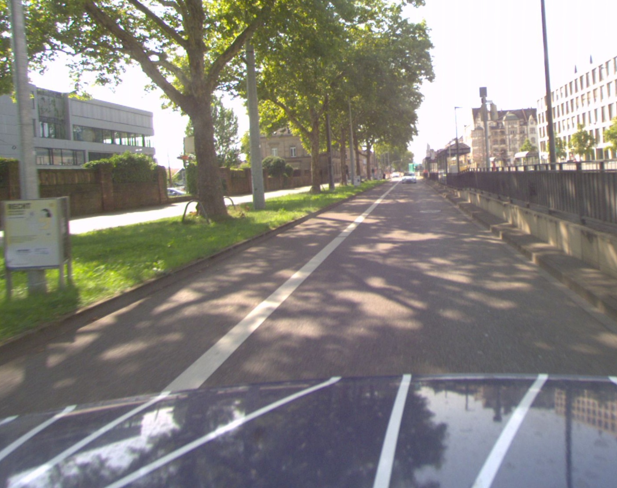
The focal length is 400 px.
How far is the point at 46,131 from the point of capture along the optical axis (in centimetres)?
6457

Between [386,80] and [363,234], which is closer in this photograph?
[363,234]

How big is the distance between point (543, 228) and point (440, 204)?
11.7 metres

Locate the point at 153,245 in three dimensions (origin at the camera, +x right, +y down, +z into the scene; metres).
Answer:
(-3.39, -0.07, 10.66)

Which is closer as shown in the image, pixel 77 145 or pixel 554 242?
pixel 554 242

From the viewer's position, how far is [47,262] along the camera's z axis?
6.05m

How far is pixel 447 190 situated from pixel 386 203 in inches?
283

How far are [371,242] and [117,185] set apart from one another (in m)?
19.0

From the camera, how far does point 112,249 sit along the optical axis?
10.5 metres

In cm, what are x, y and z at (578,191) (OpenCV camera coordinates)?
(393, -69, 511)

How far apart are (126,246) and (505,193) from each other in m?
9.38

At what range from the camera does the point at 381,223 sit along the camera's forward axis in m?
12.8

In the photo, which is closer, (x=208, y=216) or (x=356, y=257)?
(x=356, y=257)

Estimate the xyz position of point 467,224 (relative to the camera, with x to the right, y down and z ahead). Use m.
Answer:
(4.76, -0.50, 11.40)

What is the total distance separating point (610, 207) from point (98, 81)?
2129 cm

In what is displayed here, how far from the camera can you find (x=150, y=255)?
359 inches

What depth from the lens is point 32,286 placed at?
7560 millimetres

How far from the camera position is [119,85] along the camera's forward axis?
20.7m

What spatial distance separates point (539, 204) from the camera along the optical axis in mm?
7025

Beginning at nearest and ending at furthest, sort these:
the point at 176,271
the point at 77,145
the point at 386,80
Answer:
1. the point at 176,271
2. the point at 386,80
3. the point at 77,145

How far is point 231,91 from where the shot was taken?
26.8m

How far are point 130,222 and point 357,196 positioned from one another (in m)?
13.2

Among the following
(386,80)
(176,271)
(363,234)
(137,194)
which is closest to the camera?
(176,271)
